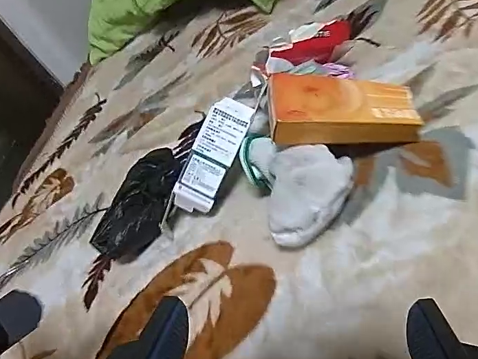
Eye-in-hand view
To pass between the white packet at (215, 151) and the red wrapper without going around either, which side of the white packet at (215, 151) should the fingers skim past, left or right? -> Right
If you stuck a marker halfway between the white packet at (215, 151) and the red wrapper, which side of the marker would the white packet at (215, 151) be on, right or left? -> Left
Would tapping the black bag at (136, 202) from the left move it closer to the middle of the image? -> Yes
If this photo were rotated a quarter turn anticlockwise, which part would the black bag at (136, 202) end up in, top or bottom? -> Bottom
